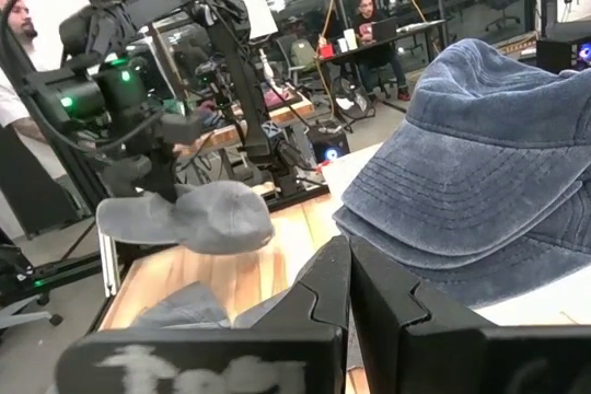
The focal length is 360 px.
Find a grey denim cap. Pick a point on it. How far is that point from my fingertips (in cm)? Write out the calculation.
Where the fingertips would meet: pixel (356, 257), depth ≈ 10.9 cm
Grey denim cap: pixel (217, 222), depth ≈ 54.0 cm
Forward = object depth − fingertip depth = 54.0 − 10.9 = 43.1 cm
Right of the fingertips ≈ -17.0 cm
Down from the fingertips ≈ 2.1 cm
Total distance = √(forward² + right² + down²) = √(43.1² + (-17.0)² + 2.1²) = 46.4 cm
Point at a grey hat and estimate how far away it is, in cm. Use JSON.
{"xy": [496, 151], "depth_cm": 20.9}
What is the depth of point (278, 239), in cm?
67.4
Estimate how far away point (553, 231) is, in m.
0.213
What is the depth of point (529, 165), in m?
0.206
